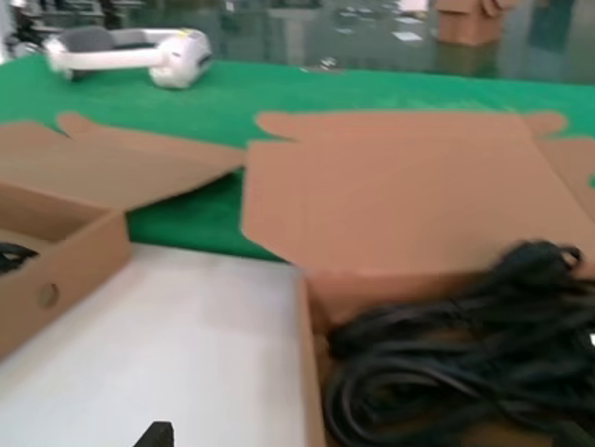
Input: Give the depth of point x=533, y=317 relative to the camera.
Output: Somewhere near 32.8cm.
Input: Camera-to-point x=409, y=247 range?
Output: Its depth is about 38.7cm.
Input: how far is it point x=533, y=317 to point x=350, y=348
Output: Estimated: 11.7cm.
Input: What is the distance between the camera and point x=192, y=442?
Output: Maybe 31.5cm.
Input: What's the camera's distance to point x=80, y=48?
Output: Around 88.0cm.
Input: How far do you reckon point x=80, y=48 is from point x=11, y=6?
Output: That's roughly 146.7cm.
